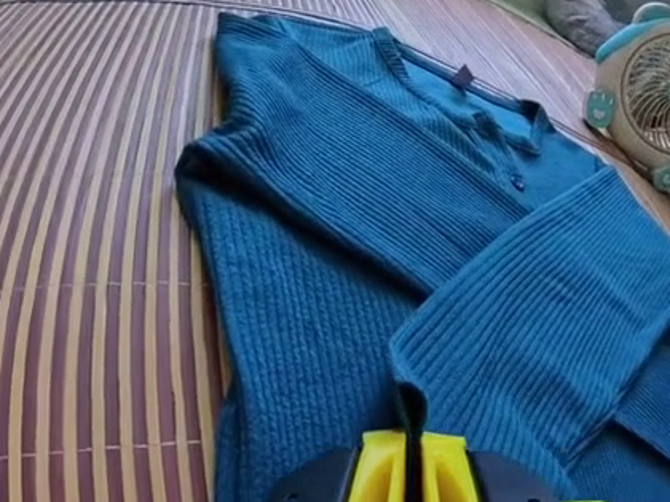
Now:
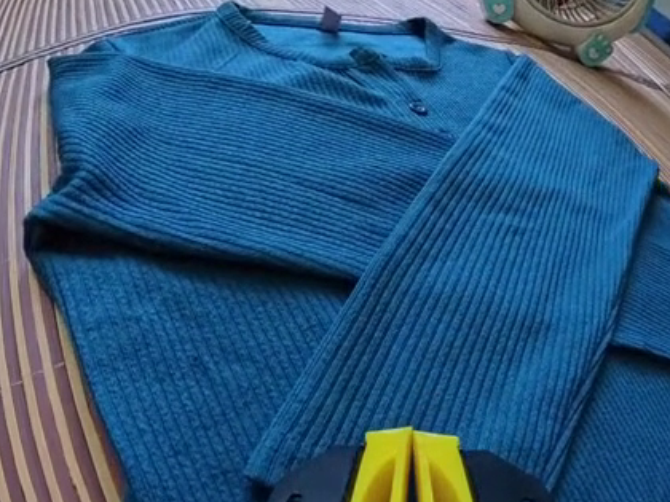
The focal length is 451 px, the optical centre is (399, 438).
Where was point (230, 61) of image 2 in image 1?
[375, 82]
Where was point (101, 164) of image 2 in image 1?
[267, 128]
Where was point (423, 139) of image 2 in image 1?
[516, 210]
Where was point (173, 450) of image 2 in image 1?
[279, 390]
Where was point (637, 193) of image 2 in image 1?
out of view
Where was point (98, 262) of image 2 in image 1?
[244, 209]
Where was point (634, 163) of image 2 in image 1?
out of view
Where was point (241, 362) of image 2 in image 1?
[345, 341]
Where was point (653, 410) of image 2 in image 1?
[643, 493]
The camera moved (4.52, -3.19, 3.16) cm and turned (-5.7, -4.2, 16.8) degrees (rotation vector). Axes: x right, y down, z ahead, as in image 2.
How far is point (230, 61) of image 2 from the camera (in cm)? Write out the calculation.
Match in image 1: (375, 82)
Lens distortion: too large to triangulate
Estimated depth ~ 29.7 cm
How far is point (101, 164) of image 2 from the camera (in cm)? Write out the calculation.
Match in image 1: (267, 128)
Lens distortion: too large to triangulate
Estimated depth ~ 18.7 cm
